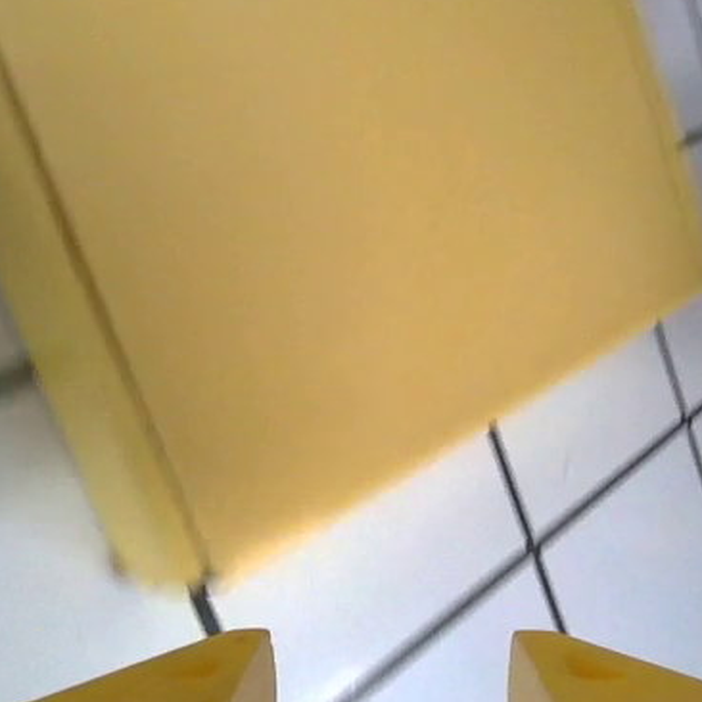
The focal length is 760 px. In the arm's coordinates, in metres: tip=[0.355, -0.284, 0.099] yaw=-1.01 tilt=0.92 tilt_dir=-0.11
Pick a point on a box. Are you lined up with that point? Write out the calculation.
Box: at (325, 215)
Where the gripper would land if lowered vertically: (138, 619)
Gap right in the image ≈ 0.019 m
Gap up in the image ≈ 0.080 m
Image right, in the arm's axes = (cos(yaw), sin(yaw)) = (cos(-1.01), sin(-1.01)) = (0.532, -0.847)
Image up, in the arm's axes = (-sin(yaw), cos(yaw)) = (0.847, 0.532)
Move = gap right × image right + gap up × image up = 0.019 × (0.532, -0.847) + 0.080 × (0.847, 0.532) = (0.078, 0.026) m
Goal = tip + move = (0.355, -0.284) + (0.078, 0.026) = (0.433, -0.258) m
Length of the move = √(0.078² + 0.026²) = 0.082 m
Lined up (within 0.02 m)? 0.082 ≥ 0.02, so no
